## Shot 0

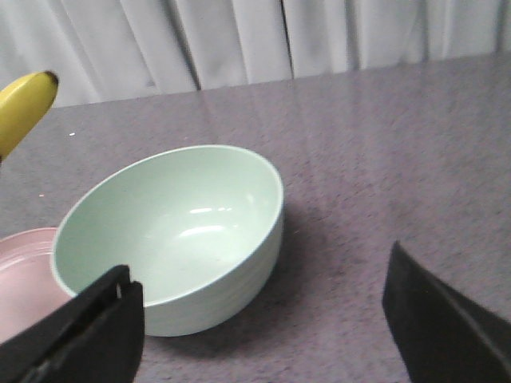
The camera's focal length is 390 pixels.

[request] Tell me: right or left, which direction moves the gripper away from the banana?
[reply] right
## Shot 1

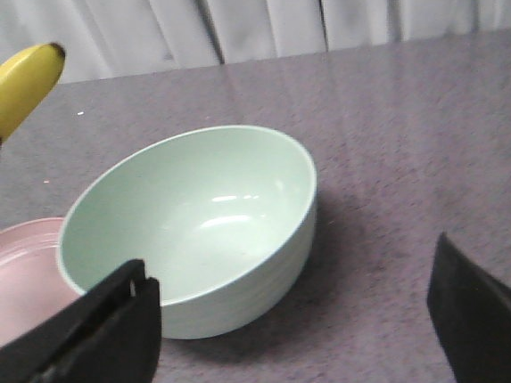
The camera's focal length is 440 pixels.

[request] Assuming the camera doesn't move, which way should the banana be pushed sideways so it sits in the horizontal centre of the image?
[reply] right
